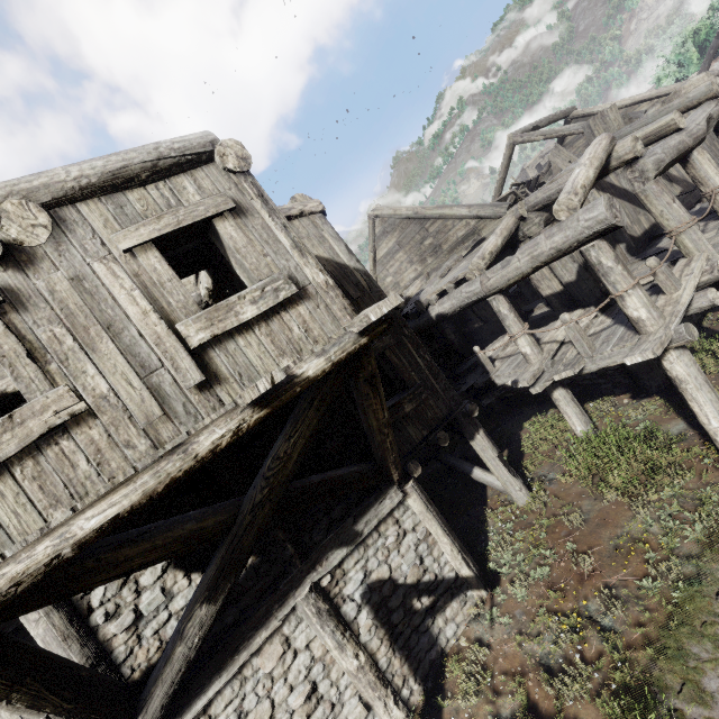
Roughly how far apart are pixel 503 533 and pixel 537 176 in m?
20.9

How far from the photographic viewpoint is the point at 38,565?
2842mm

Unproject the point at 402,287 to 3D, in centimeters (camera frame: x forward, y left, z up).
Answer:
(1430, -172, 288)

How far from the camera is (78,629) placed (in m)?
4.46

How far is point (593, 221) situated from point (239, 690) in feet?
29.0

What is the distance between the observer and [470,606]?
6691mm

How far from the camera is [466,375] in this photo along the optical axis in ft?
35.3

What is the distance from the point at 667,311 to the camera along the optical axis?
6113mm

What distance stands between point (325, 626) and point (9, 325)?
5.60m

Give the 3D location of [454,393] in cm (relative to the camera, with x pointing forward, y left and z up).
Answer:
(792, -209, -76)

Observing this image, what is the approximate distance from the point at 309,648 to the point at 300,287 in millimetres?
5395

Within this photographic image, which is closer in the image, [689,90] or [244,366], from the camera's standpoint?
[244,366]

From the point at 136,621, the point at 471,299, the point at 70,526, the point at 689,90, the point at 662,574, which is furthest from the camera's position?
the point at 689,90

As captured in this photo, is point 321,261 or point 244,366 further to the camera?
point 321,261

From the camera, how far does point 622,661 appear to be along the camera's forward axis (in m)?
4.73

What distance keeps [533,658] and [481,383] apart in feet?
18.2

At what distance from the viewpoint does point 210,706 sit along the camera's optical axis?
484 cm

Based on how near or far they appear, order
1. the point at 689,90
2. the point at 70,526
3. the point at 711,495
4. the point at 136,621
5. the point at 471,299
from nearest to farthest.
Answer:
the point at 70,526
the point at 136,621
the point at 711,495
the point at 471,299
the point at 689,90

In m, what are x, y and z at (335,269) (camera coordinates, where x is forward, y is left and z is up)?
(7.30, 0.49, 1.84)

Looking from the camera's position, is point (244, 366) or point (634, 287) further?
point (634, 287)

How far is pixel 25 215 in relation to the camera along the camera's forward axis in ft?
11.1

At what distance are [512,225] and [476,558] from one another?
7830mm

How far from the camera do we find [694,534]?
5371 millimetres
